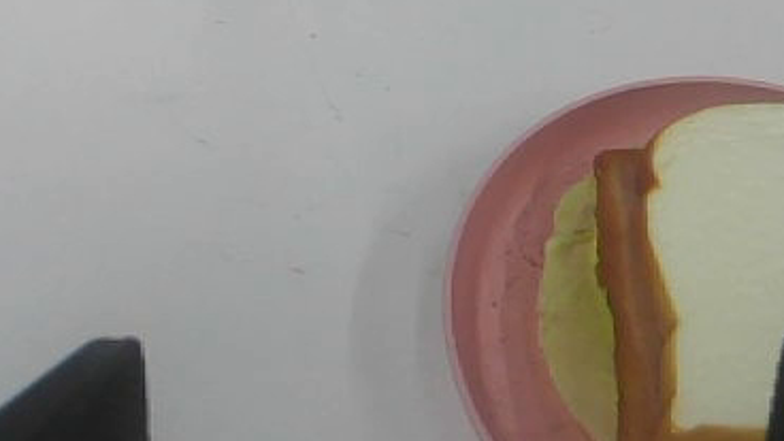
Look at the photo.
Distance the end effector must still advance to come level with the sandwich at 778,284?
about 8.3 inches
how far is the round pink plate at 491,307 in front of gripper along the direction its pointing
about 9.8 inches
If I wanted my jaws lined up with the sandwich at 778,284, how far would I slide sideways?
4.4 inches to the right
